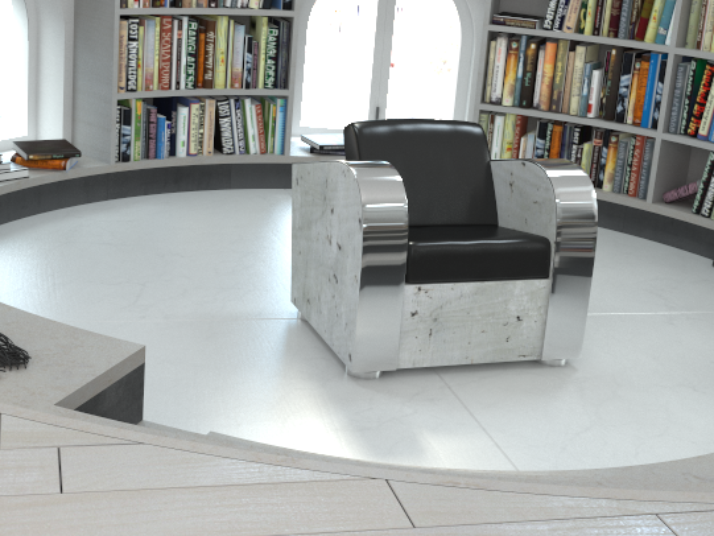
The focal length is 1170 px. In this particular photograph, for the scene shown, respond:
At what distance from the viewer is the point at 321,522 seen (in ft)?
5.04

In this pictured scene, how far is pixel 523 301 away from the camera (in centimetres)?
383

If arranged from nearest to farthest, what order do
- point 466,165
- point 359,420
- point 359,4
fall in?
point 359,420 → point 466,165 → point 359,4

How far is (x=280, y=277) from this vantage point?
461 cm

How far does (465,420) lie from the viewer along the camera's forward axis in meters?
3.51

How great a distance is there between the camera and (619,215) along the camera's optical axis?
223 inches

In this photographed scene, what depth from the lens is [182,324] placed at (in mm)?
4044

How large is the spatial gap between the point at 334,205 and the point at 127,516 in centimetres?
235

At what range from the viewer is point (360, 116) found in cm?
3173

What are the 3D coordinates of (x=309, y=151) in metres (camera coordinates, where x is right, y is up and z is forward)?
(-0.25, 0.61, 6.04)

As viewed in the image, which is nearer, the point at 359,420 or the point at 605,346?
the point at 359,420

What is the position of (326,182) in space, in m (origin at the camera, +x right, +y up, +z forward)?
(-0.10, 0.28, 3.84)

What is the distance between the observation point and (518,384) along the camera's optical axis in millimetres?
3805

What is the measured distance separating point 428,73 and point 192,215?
27312 mm

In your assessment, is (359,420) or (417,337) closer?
(359,420)

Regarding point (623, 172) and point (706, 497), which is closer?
point (706, 497)

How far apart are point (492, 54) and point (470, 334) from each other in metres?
2.36

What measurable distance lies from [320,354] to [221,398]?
0.49 metres

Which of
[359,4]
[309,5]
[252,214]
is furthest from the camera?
[359,4]

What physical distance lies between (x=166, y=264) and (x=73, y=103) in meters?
1.36

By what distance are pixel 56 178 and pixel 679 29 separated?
2.88 meters

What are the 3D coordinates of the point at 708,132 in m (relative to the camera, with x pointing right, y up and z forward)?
(1.56, 0.61, 5.32)

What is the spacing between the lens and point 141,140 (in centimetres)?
554
